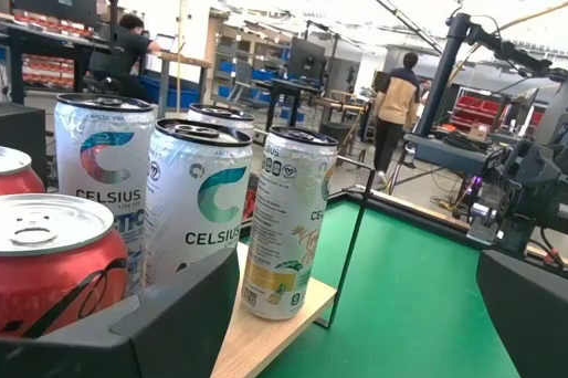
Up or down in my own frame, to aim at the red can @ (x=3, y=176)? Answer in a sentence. Aiming the end effector at the red can @ (x=3, y=176) requires, in the camera image, a move up.
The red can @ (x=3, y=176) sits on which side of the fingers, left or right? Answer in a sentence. With the gripper as reference, the red can @ (x=3, y=176) sits to the left.
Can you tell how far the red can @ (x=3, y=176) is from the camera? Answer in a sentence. From where the picture was taken, the red can @ (x=3, y=176) is about 15.8 cm away.
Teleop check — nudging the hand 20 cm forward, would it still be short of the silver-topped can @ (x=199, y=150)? no
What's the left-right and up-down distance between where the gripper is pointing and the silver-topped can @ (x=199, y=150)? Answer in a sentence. Pointing the fingers straight at the silver-topped can @ (x=199, y=150) calls for a shift of 7.5 cm to the left and 1.9 cm up.
